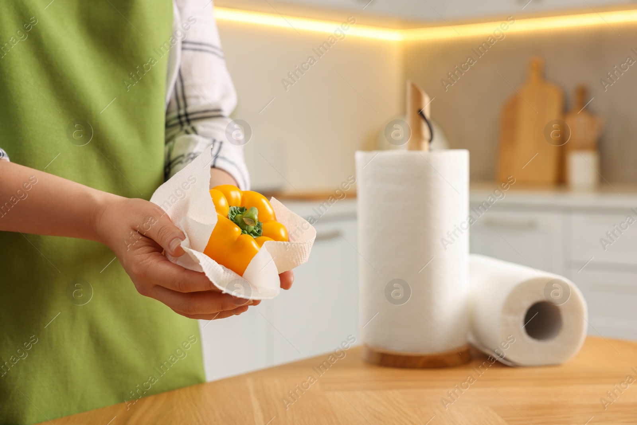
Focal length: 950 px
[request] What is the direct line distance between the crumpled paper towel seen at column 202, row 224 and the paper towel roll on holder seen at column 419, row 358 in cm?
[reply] I'd say 35 cm.
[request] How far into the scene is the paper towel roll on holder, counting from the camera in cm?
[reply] Roughly 111 cm.
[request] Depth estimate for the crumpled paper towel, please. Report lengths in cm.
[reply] About 90 cm from the camera.
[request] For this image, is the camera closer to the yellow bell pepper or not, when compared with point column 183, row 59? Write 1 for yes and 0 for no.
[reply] 1
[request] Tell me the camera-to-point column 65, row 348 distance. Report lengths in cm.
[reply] Close to 107 cm.
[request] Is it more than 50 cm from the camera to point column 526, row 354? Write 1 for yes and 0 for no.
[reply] 1
